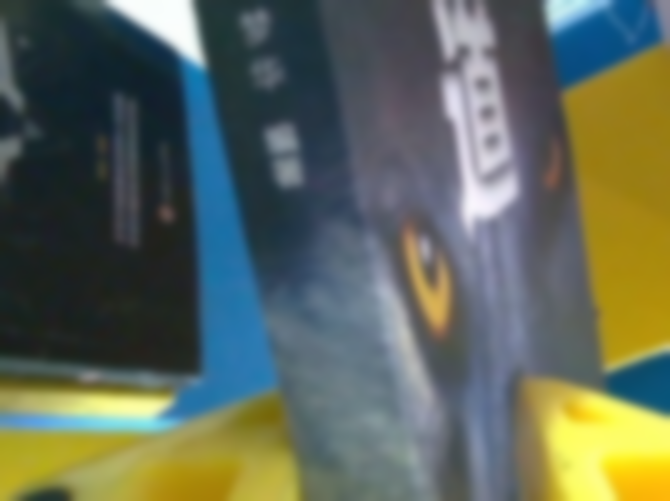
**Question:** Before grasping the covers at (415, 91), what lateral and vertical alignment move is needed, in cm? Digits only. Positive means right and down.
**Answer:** -0.2, -4.3

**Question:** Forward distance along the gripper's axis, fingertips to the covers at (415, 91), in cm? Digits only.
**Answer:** 1.1

